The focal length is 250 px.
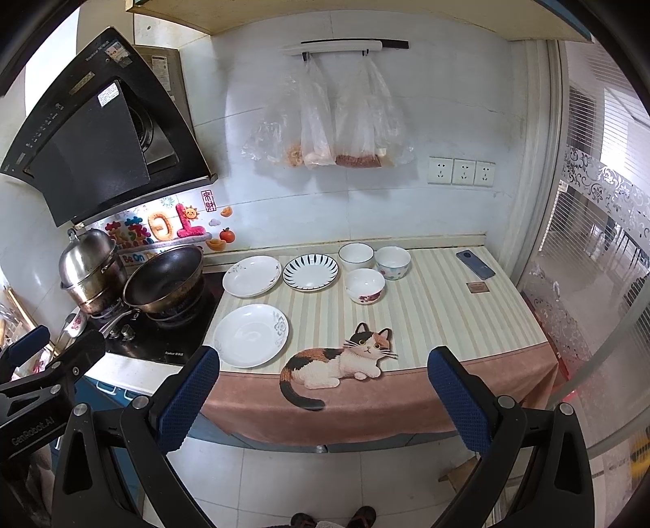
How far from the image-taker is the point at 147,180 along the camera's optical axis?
1.603 feet

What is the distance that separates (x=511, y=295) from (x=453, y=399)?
0.79 metres

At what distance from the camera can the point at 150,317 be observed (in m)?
0.66

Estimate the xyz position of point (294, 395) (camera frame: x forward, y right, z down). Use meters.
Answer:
(0.505, -0.061, 0.262)

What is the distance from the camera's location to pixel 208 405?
19.69 inches

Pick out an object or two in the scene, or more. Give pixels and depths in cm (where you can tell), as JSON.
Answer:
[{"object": "blue-rayed plate", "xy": [310, 271], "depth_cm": 84.0}, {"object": "grey flower", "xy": [280, 325], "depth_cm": 65.1}, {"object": "small brown card", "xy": [476, 287], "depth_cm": 69.2}, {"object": "phone", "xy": [474, 263], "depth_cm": 77.5}, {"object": "glass door", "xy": [589, 244]}]

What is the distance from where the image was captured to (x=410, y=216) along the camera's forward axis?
0.81 metres

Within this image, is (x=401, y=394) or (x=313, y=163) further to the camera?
(x=313, y=163)

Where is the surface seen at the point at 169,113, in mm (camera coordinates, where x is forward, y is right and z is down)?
(434, -379, -400)

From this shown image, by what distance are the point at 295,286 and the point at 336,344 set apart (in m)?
0.25

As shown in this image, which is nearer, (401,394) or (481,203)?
(401,394)

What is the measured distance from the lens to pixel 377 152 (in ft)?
1.93

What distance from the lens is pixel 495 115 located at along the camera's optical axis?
1.756ft

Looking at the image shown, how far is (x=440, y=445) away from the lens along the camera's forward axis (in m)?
0.93

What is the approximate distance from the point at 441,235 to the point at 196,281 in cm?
85.2

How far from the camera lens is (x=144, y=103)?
1.275 feet

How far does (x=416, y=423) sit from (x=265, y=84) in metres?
0.99

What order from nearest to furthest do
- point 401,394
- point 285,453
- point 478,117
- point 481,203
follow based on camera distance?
point 401,394 < point 478,117 < point 481,203 < point 285,453
